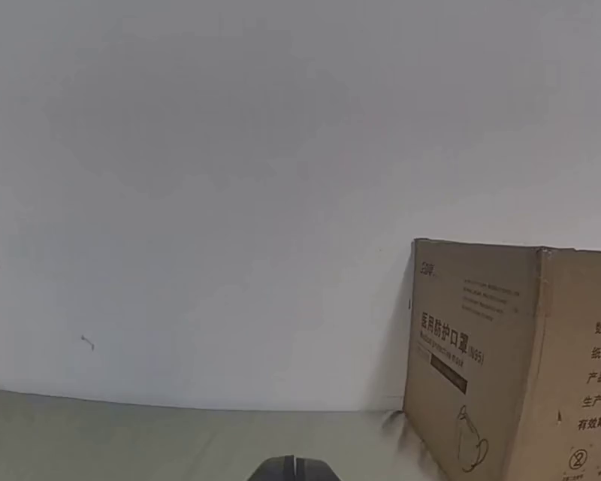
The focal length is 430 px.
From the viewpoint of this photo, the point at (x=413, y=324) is 1.15 m away.
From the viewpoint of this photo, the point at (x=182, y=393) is 1.13 m away.
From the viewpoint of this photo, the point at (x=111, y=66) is 1.11 m away.
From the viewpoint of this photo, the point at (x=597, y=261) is 0.57 m away.
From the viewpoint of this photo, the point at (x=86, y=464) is 0.74 m away.
